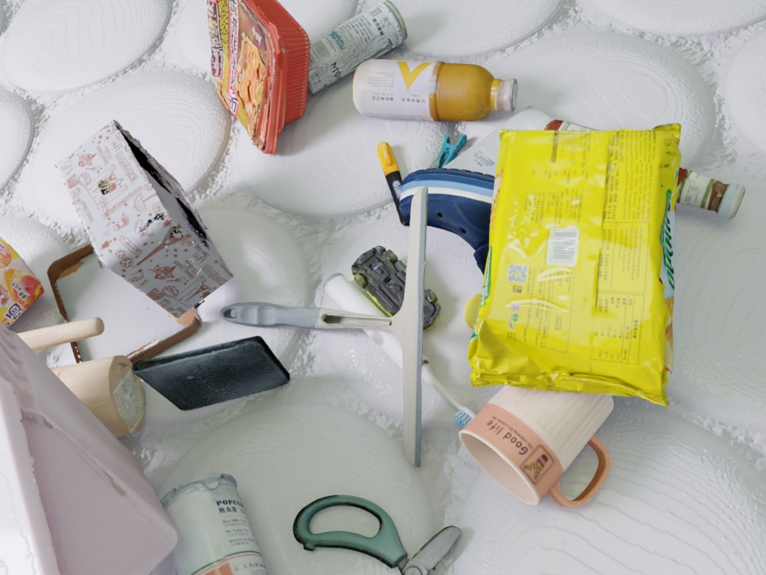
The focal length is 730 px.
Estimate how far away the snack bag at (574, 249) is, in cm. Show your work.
Edge pixels: (575, 130), (575, 392)
True size ≈ 21.3 cm
Apparent size = 392 − 130 = 262 px
Depth = focal length × true size / apparent size = 730 × 21.3 / 262 = 59.3 cm
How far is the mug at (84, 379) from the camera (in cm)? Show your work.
Edge pixels: (41, 328), (138, 431)
True size ≈ 13.5 cm
Apparent size = √((138 − 41)² + (431 − 328)²) = 141 px
Depth = focal length × true size / apparent size = 730 × 13.5 / 141 = 69.9 cm
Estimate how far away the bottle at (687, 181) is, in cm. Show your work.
Edge pixels: (544, 129), (741, 202)
True size ≈ 21.4 cm
Apparent size = √((741 − 544)² + (202 − 129)²) = 210 px
Depth = focal length × true size / apparent size = 730 × 21.4 / 210 = 74.4 cm
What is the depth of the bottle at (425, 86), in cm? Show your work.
Edge pixels: (352, 85), (516, 95)
True size ≈ 19.1 cm
Apparent size = √((516 − 352)² + (95 − 85)²) = 164 px
Depth = focal length × true size / apparent size = 730 × 19.1 / 164 = 85.0 cm
